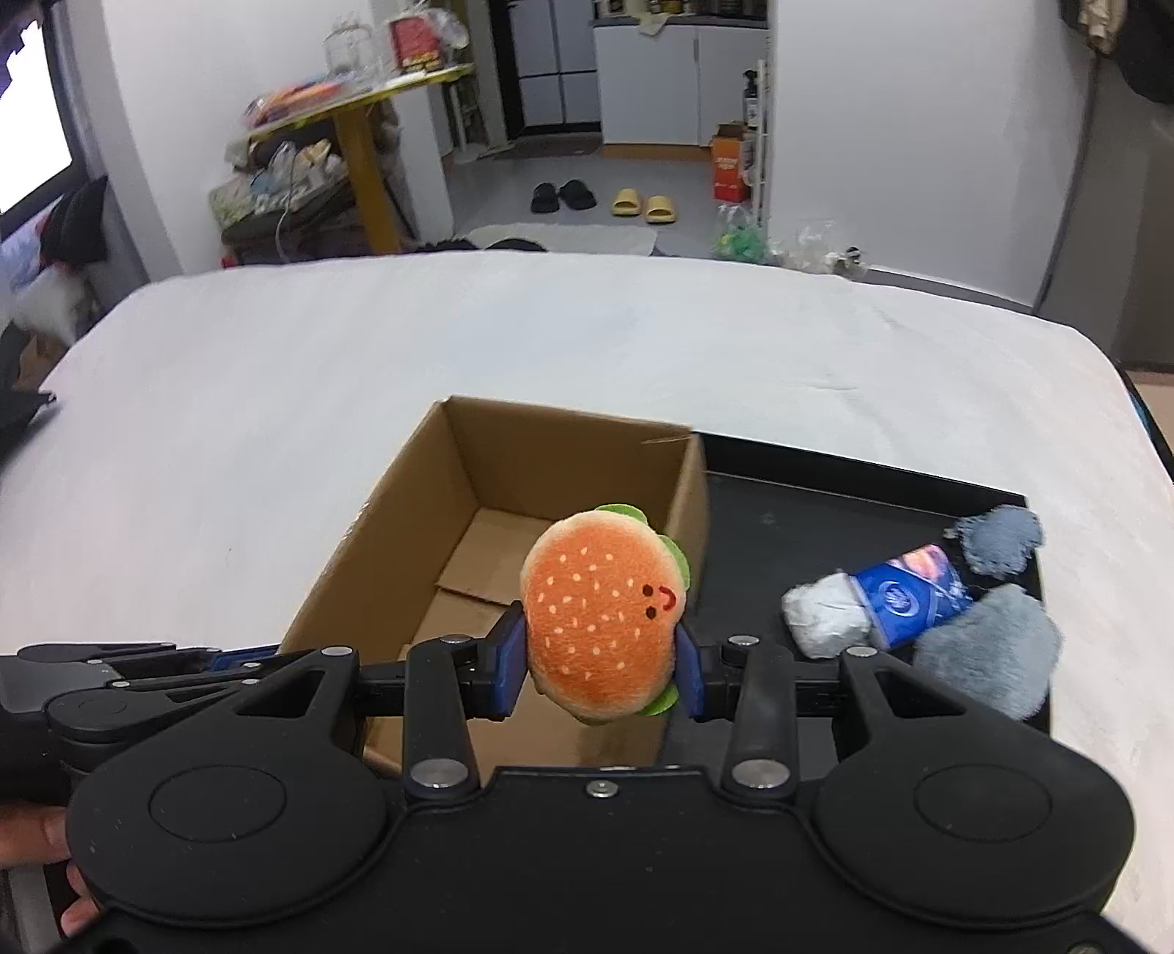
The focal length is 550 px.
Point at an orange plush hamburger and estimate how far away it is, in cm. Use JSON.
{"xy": [602, 617], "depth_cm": 12.3}
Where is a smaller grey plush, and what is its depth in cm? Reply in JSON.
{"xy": [1002, 539], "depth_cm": 27.7}
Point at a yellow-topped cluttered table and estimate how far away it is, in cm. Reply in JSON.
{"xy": [353, 131], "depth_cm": 93.5}
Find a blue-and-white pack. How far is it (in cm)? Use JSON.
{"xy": [880, 604], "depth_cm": 28.1}
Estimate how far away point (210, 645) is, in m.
0.321
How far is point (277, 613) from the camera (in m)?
0.340
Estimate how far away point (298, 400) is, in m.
0.511
